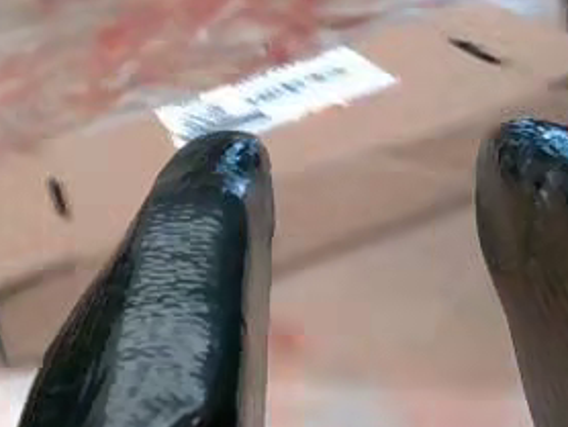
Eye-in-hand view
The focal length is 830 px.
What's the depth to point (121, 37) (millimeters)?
It's about 540 millimeters away.
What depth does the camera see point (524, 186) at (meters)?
0.081 meters, roughly.
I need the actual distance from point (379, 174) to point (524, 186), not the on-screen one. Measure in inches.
Approximately 8.5 inches.
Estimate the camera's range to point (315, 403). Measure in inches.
The depth is 9.3 inches.
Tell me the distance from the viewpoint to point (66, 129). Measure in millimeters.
418 millimeters from the camera.
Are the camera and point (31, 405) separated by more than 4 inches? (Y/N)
N
